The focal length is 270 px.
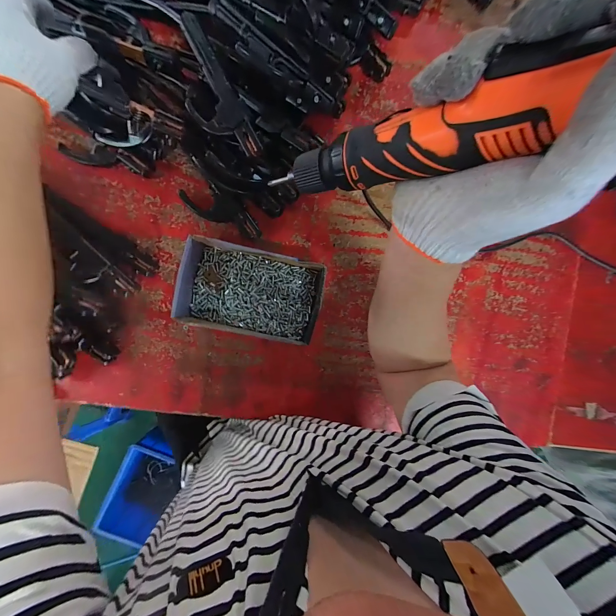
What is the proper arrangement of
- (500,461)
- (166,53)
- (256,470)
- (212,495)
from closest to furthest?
(500,461) → (212,495) → (256,470) → (166,53)

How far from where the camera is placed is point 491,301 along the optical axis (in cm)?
45.5

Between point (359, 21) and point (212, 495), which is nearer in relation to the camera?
point (212, 495)

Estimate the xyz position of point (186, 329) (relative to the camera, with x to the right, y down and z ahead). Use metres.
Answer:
(-0.192, 0.034, 0.421)

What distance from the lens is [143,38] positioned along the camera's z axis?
36.8 cm

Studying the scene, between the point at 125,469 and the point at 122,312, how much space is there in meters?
0.972

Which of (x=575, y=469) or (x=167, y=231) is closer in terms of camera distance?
(x=167, y=231)

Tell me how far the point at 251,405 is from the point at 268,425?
0.190 feet

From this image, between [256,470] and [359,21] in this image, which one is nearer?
[256,470]

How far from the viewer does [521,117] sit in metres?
0.127

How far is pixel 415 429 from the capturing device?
293 millimetres

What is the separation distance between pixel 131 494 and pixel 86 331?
3.512 feet

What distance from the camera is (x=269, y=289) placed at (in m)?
0.421

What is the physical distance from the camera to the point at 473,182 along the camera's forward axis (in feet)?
0.489

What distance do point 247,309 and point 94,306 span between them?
0.627ft

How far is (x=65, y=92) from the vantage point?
279 millimetres

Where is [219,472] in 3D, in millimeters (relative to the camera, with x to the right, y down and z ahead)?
(-102, 190, 310)

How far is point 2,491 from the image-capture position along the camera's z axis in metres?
0.156

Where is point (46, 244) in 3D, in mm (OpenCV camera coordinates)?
(-252, -61, 258)

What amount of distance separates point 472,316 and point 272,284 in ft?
1.120

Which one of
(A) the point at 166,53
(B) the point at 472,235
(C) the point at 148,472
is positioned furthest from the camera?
(C) the point at 148,472

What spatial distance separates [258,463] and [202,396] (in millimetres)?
171

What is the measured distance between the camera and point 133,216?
41.5 centimetres
